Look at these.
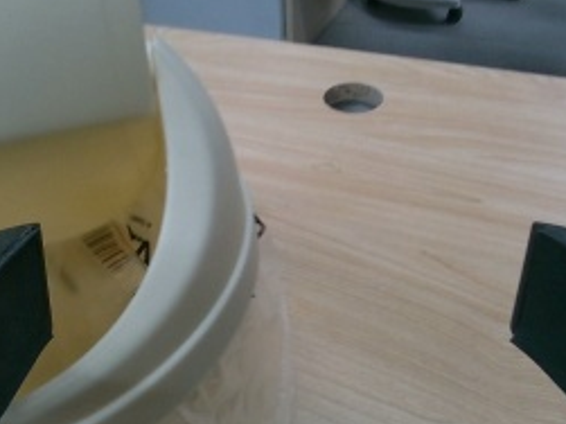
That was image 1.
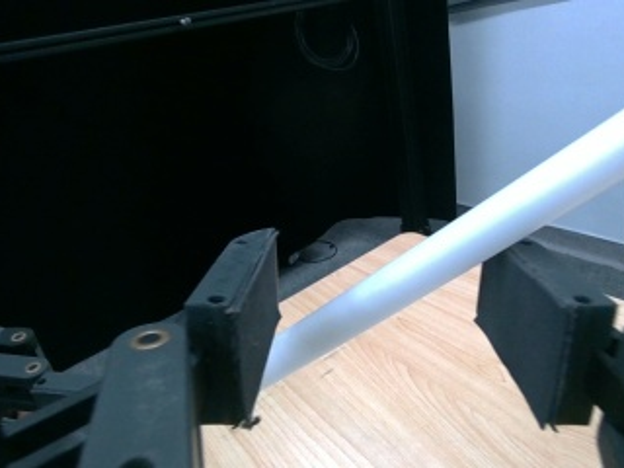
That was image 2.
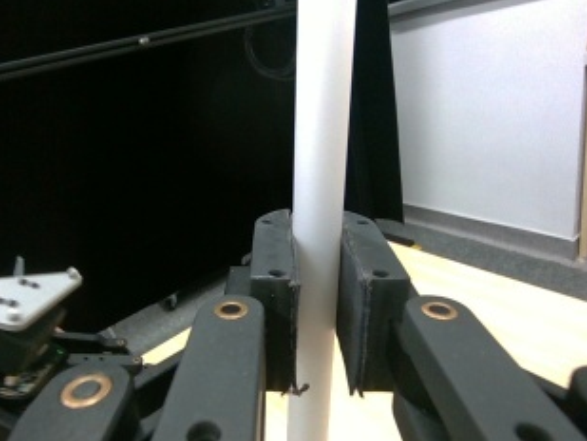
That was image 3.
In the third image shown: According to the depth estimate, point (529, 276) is 1467 millimetres from the camera.
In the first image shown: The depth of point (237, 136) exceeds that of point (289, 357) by 140 millimetres.
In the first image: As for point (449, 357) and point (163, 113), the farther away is point (449, 357).
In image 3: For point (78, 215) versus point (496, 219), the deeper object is point (496, 219).
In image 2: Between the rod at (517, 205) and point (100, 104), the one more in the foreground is the rod at (517, 205).
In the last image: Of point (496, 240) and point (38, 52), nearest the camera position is point (38, 52).
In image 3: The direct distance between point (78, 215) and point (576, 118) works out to 1582 millimetres.
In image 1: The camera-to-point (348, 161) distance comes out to 355 millimetres.
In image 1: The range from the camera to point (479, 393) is 231 millimetres.
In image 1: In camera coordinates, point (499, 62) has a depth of 1625 millimetres.
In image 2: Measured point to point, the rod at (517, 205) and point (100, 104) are 1299 millimetres apart.
